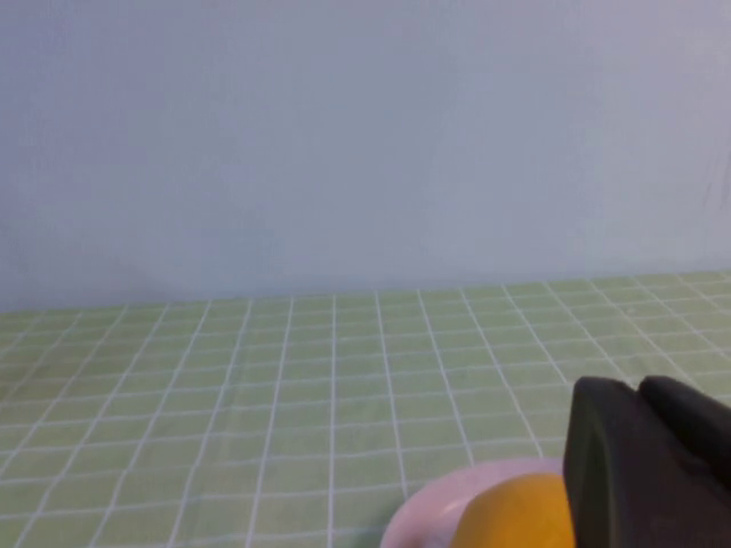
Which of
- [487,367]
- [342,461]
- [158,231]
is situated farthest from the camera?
[158,231]

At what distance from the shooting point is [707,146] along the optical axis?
0.757 meters

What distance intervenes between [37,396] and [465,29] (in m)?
0.534

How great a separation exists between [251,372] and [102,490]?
0.185 meters

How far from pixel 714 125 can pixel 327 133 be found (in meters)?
0.415

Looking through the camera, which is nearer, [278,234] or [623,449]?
[623,449]

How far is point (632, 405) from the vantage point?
10.2 cm

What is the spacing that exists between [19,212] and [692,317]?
71.3 centimetres

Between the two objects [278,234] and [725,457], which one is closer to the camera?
[725,457]

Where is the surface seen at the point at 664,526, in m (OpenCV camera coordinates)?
(0.030, 0.024, 0.069)

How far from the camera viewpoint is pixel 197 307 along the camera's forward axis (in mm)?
805

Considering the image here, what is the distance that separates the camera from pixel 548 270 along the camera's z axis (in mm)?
813

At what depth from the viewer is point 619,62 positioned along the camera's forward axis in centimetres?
71.3

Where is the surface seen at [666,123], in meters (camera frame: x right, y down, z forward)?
(0.326, -0.171, 0.743)

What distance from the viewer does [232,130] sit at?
729 millimetres

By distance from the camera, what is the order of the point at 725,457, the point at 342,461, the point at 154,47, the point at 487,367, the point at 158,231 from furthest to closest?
the point at 158,231, the point at 154,47, the point at 487,367, the point at 342,461, the point at 725,457

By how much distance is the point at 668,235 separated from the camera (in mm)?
801

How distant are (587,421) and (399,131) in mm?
659

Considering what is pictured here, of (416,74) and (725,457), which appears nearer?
(725,457)

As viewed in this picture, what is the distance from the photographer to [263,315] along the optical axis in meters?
0.768

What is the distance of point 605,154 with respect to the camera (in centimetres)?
75.5

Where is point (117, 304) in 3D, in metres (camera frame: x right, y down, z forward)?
(-0.284, 0.024, 0.808)

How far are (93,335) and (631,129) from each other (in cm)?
61.6
